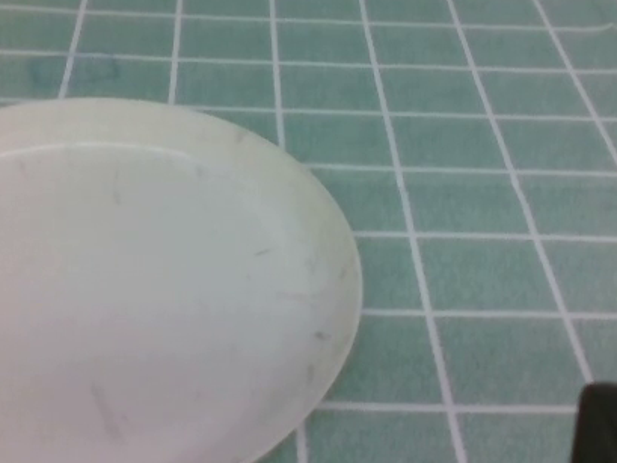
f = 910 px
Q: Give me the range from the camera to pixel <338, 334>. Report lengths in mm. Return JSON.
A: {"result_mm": 302}
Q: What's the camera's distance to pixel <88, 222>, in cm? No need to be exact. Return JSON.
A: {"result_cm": 34}
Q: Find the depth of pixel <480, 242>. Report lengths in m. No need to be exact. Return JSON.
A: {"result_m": 0.36}
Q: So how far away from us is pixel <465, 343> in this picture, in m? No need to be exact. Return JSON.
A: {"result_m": 0.32}
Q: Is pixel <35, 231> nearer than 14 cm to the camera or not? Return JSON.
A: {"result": false}
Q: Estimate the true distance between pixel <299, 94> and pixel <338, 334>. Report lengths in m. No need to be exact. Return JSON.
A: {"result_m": 0.15}
